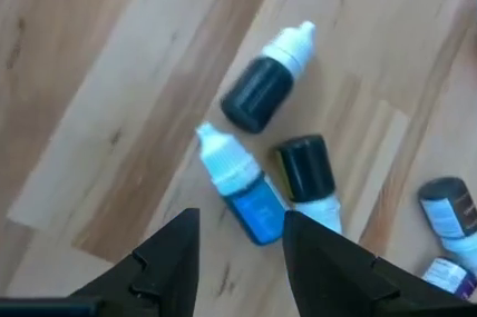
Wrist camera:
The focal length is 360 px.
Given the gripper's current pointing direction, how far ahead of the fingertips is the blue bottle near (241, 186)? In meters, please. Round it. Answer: 0.02
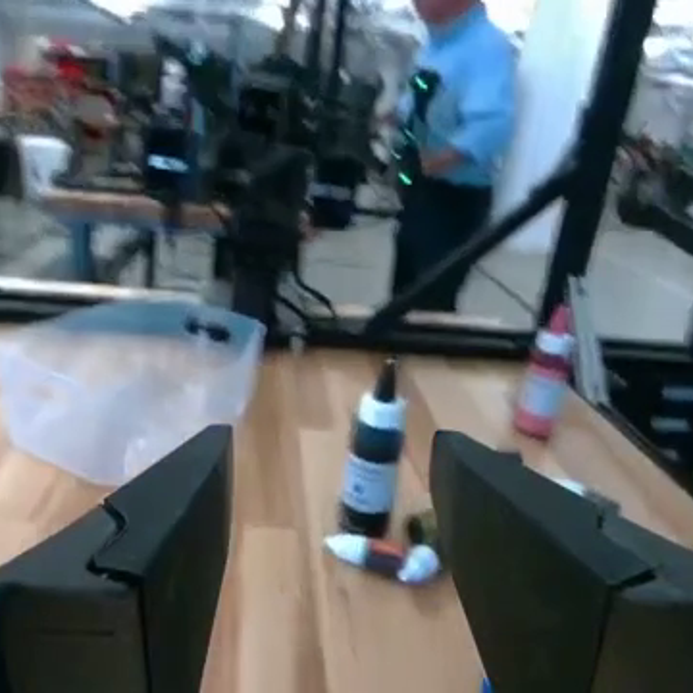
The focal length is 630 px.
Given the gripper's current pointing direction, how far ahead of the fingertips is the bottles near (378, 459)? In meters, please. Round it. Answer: 0.25
